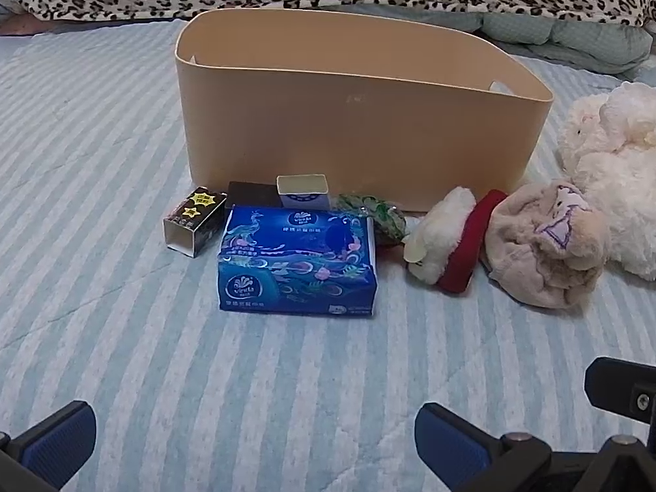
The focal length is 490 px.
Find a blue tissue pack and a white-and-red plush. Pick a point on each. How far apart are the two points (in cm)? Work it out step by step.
Blue tissue pack: at (299, 270), depth ≈ 27.2 cm
White-and-red plush: at (449, 244), depth ≈ 27.9 cm
Gap across the image ≈ 9.4 cm
Depth gap = 27.9 − 27.2 = 0.7 cm
Total distance = √(gap across the image² + depth gap²) = √(9.4² + 0.7²) = 9.4 cm
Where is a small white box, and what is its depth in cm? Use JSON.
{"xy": [303, 190], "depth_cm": 30.3}
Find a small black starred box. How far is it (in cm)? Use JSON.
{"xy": [195, 221], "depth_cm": 32.5}
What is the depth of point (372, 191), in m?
0.351
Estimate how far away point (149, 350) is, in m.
0.274
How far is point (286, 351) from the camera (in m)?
0.274
